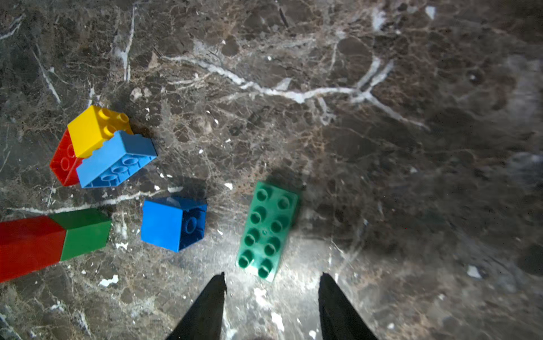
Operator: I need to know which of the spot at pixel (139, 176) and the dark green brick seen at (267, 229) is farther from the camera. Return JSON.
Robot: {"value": "spot at pixel (139, 176)"}
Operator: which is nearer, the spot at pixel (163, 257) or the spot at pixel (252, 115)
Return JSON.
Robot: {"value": "spot at pixel (252, 115)"}
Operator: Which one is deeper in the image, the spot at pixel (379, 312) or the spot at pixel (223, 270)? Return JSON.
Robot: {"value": "spot at pixel (223, 270)"}
